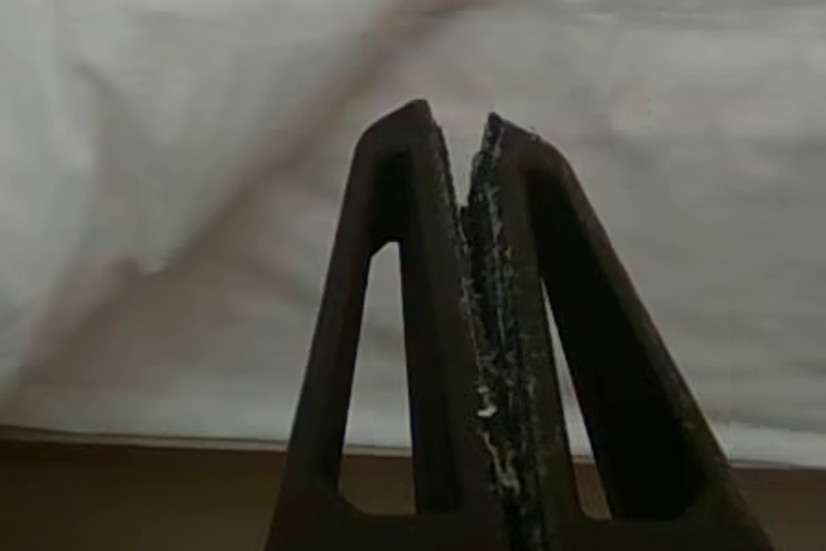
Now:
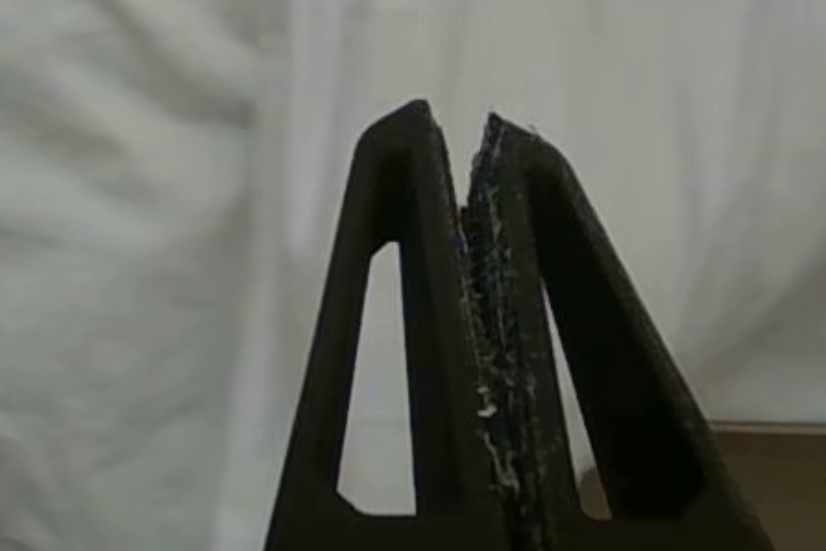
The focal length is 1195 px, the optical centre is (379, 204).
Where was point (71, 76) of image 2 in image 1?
out of view
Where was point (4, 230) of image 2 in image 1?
out of view
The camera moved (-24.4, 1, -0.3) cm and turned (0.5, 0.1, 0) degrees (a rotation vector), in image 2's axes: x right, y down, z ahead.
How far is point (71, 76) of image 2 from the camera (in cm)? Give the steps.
Match in image 1: out of view, so can't triangulate
Estimated depth ≈ 41.9 cm
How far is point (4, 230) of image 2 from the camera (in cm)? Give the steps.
Match in image 1: out of view, so can't triangulate
Estimated depth ≈ 42.8 cm
